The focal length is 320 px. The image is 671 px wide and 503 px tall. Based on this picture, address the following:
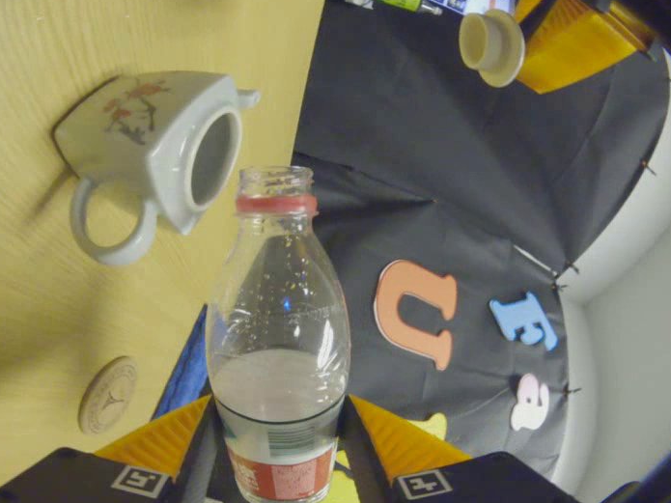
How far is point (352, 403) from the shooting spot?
12.1 cm

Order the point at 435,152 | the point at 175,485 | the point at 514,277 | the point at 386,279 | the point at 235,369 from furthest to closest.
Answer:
the point at 514,277, the point at 435,152, the point at 386,279, the point at 235,369, the point at 175,485

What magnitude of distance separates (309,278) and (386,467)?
0.078m

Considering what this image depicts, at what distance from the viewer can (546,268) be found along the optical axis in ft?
4.784

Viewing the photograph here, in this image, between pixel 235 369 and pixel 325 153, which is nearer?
pixel 235 369

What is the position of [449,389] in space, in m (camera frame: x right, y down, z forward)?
(0.341, 0.433, 0.759)

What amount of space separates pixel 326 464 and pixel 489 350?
39.18 inches

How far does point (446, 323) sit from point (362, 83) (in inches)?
35.40

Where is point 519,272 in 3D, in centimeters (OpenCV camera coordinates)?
(89.8, 10.2, 130.0)

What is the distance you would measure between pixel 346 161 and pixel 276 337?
3.631 ft

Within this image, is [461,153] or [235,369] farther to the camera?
[461,153]

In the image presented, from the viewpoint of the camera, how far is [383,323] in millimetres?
804

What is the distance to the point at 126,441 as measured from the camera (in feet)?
0.229

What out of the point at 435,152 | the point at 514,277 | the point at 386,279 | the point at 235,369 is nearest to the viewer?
the point at 235,369

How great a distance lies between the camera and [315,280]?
0.105 metres

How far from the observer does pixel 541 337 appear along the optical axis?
1091mm

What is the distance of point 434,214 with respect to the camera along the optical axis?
1184 mm

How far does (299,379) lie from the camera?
3.93 inches

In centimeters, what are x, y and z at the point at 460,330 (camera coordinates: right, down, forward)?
(41.0, 28.0, 91.4)

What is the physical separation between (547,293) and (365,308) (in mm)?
1188

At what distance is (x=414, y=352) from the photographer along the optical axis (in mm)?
789

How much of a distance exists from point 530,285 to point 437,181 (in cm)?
74.6

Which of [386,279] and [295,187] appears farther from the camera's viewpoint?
[386,279]
